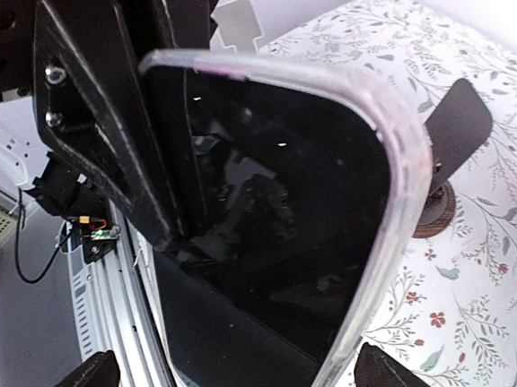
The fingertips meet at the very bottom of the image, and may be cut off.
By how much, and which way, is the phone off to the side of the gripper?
Right: 1.1cm

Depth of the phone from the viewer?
About 5.5cm

